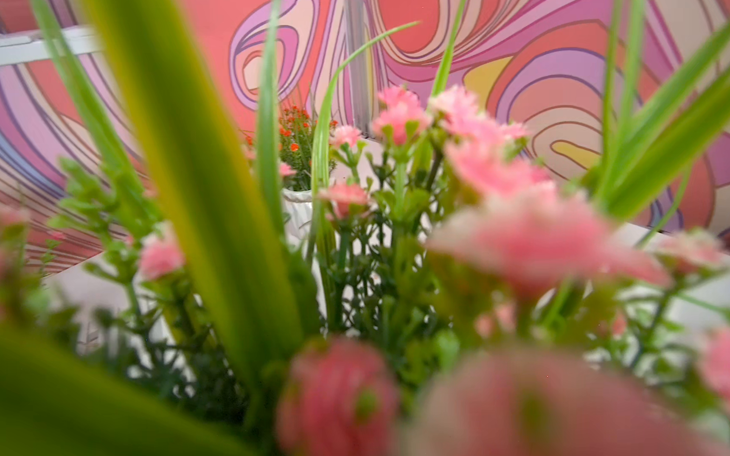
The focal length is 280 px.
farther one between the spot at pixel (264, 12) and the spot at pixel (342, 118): The spot at pixel (342, 118)
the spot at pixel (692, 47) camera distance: 14.1 inches
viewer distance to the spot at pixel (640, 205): 2.9 inches
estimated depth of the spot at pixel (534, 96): 19.8 inches
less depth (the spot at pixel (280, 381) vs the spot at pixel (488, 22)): The spot at pixel (280, 381)
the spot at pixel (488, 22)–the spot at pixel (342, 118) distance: 15.6 inches
